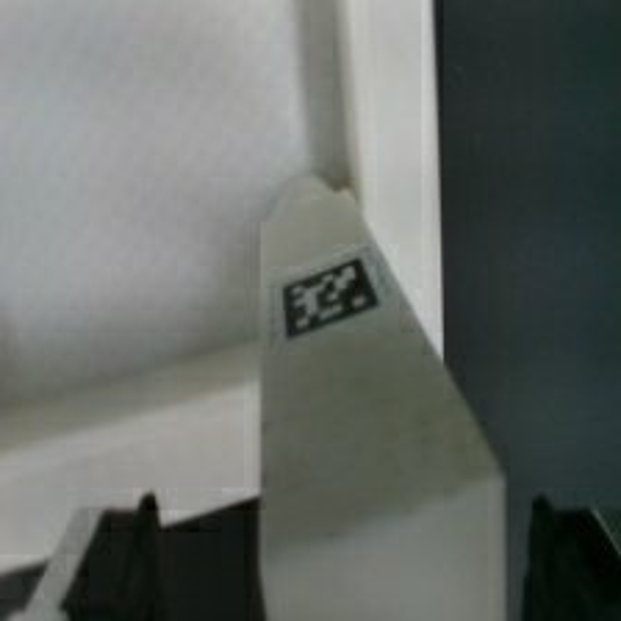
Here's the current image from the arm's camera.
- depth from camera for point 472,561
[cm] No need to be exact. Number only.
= 6
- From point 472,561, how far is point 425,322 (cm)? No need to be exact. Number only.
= 11
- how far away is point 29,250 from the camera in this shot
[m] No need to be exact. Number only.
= 0.17
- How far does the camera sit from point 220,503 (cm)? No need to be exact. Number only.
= 17
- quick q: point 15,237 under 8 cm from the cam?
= no
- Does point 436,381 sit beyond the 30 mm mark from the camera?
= yes
